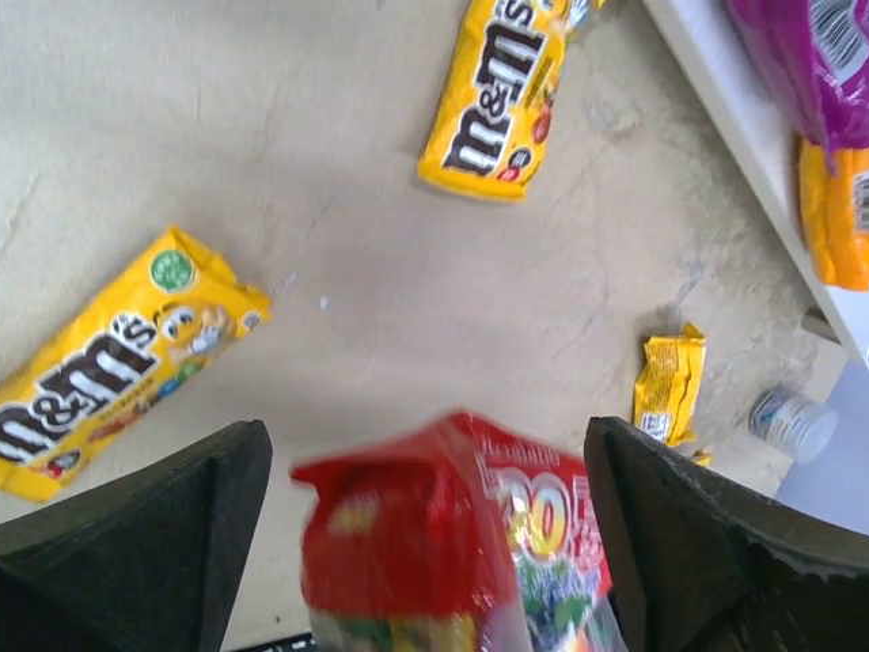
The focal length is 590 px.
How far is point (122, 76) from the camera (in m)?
0.206
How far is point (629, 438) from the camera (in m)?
0.121
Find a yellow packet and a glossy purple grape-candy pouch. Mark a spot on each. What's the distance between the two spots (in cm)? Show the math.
Yellow packet: pixel (21, 438), depth: about 21.6 cm
Glossy purple grape-candy pouch: pixel (868, 64), depth: about 23.3 cm
Difference across the image: about 36.1 cm
Depth difference = 23.3 - 21.6 = 1.7 cm
Distance = sqrt(difference across the image^2 + depth difference^2) = sqrt(36.1^2 + 1.7^2) = 36.1 cm
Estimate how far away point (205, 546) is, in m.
0.107
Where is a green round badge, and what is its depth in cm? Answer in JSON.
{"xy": [173, 270], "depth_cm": 21.9}
